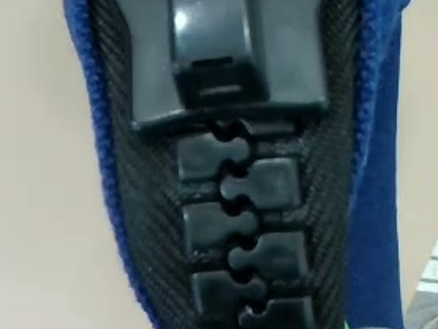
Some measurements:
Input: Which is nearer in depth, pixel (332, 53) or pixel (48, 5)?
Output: pixel (332, 53)
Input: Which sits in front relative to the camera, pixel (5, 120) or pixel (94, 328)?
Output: pixel (5, 120)
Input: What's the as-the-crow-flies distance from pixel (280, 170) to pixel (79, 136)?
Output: 29.7 cm
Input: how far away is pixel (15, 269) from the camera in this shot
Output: 38.6 cm
